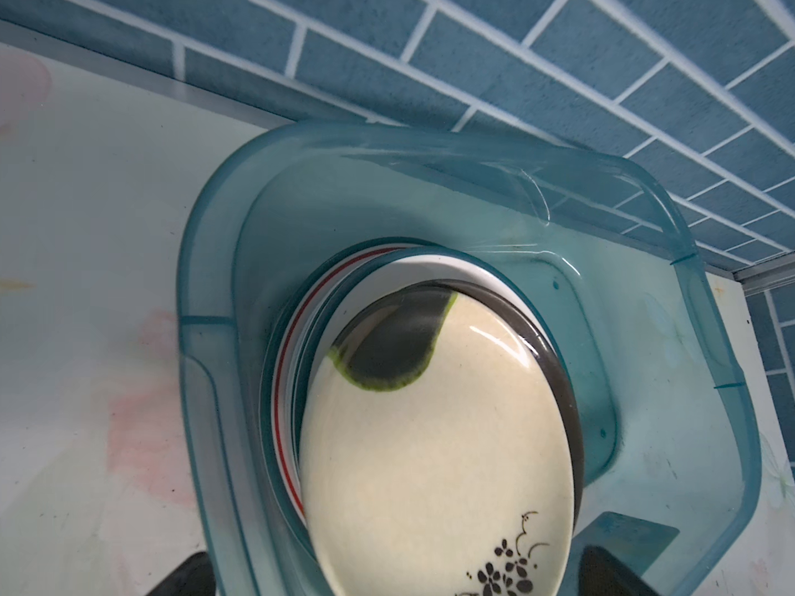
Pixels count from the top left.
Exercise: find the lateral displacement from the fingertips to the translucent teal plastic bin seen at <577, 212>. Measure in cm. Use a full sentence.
The off-center distance of the translucent teal plastic bin seen at <577, 212> from the gripper centerline is 17.0 cm to the right.
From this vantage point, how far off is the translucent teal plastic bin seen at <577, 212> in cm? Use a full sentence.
The distance between the lens and the translucent teal plastic bin seen at <577, 212> is 35.0 cm.
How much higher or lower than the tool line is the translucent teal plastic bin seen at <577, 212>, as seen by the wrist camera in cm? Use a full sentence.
The gripper's vertical error to the translucent teal plastic bin seen at <577, 212>, expressed in its own frame, is 3.3 cm up.
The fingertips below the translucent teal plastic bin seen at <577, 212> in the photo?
Yes.
